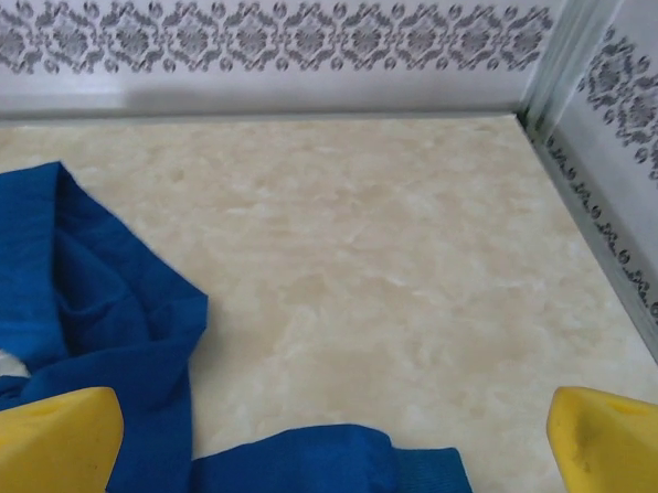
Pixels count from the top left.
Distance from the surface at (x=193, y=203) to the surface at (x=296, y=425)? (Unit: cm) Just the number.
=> 21.8
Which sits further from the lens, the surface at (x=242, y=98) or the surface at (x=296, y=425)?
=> surface at (x=242, y=98)
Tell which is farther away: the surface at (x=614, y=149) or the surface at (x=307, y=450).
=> surface at (x=614, y=149)
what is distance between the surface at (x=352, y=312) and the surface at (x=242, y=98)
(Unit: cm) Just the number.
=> 29.7
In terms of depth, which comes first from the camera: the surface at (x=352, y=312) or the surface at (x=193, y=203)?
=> surface at (x=352, y=312)
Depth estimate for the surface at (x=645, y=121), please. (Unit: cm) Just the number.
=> 39.0
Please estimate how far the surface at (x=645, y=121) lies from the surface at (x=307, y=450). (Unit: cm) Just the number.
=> 40.5
